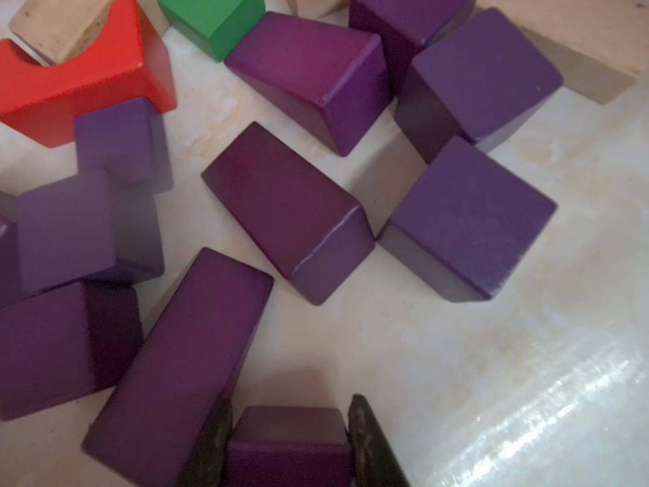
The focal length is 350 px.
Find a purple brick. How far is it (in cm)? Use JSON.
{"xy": [301, 217], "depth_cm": 10.2}
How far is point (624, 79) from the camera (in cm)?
10.7
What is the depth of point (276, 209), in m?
0.107
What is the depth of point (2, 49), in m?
0.123
